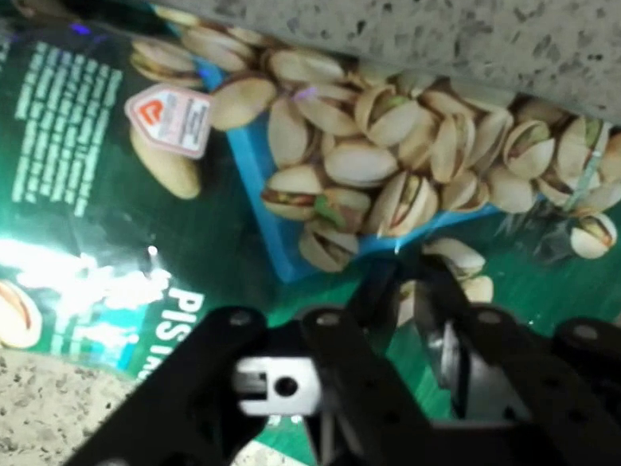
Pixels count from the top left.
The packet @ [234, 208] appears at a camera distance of 14.3 centimetres.
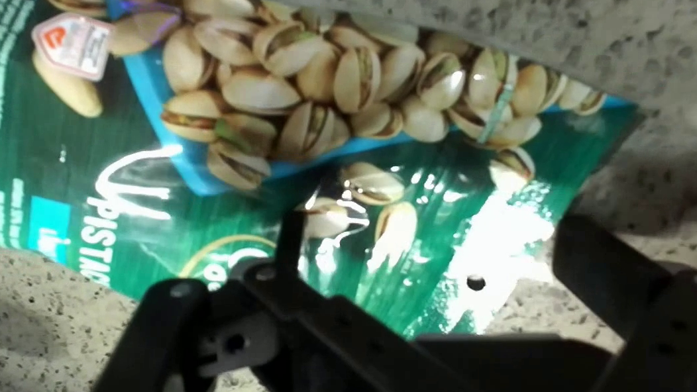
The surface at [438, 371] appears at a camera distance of 7.7 centimetres.
